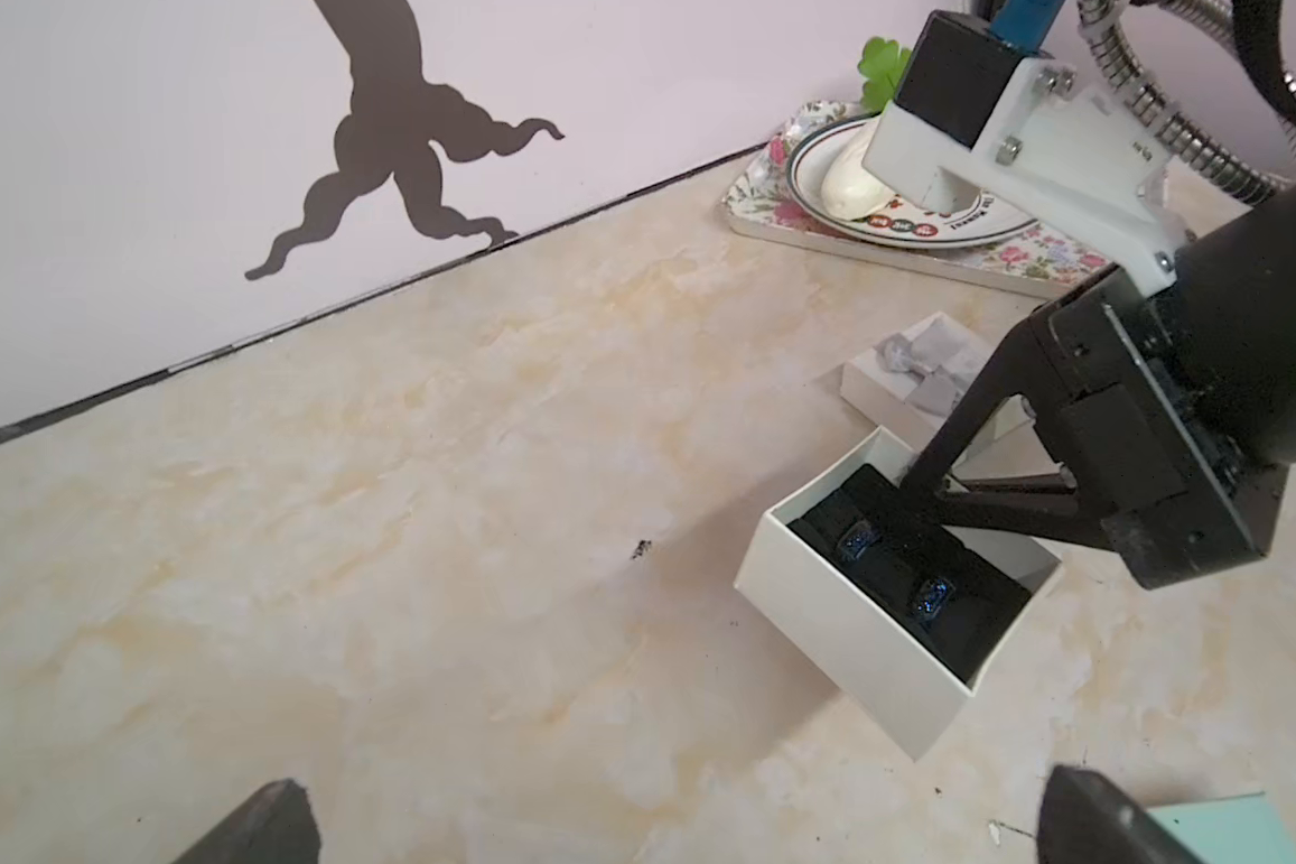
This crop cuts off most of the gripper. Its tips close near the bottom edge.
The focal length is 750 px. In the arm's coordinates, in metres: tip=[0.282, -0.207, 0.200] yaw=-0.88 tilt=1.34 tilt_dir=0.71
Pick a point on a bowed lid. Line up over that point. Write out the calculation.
Bowed lid: pixel (923, 354)
Where the gripper would land: below the image
Offset right in the image ≈ 0.129 m
Offset up in the image ≈ 0.294 m
Image right, in the arm's axes = (cos(yaw), sin(yaw)) = (cos(-0.88), sin(-0.88)) = (0.637, -0.771)
Image up, in the arm's axes = (-sin(yaw), cos(yaw)) = (0.771, 0.637)
Move = offset right × image right + offset up × image up = 0.129 × (0.637, -0.771) + 0.294 × (0.771, 0.637) = (0.309, 0.088) m
Target = tip + move = (0.282, -0.207) + (0.309, 0.088) = (0.591, -0.119) m
Distance to move = √(0.309² + 0.088²) = 0.321 m
Lined up before moving (within 0.02 m)? 0.321 ≥ 0.02, so no
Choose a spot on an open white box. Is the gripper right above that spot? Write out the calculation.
Open white box: pixel (866, 663)
Where the gripper would land: below the image
Offset right in the image ≈ 0.050 m
Offset up in the image ≈ 0.081 m
Image right, in the arm's axes = (cos(yaw), sin(yaw)) = (cos(-0.88), sin(-0.88)) = (0.637, -0.771)
Image up, in the arm's axes = (-sin(yaw), cos(yaw)) = (0.771, 0.637)
Move = offset right × image right + offset up × image up = 0.050 × (0.637, -0.771) + 0.081 × (0.771, 0.637) = (0.094, 0.013) m
Target = tip + move = (0.282, -0.207) + (0.094, 0.013) = (0.376, -0.194) m
Distance to move = √(0.094² + 0.013²) = 0.095 m
Lined up (within 0.02 m)? 0.095 ≥ 0.02, so no
